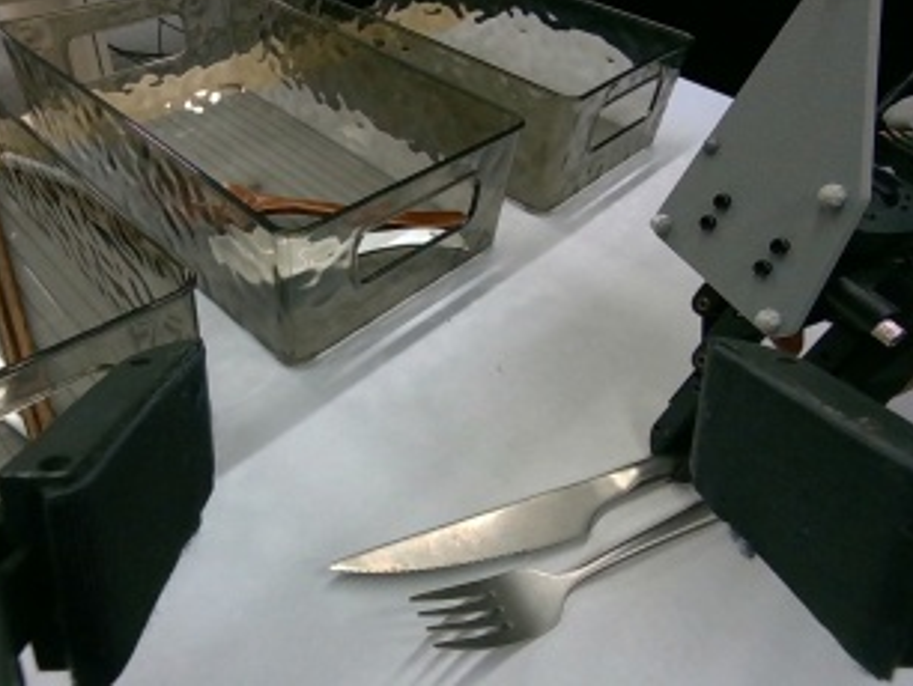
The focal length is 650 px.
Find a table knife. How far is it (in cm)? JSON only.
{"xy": [550, 517], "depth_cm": 25.2}
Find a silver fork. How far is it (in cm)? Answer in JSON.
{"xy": [511, 603], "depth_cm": 22.7}
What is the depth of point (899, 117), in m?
0.18
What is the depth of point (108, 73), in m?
0.41
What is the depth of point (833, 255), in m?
0.15
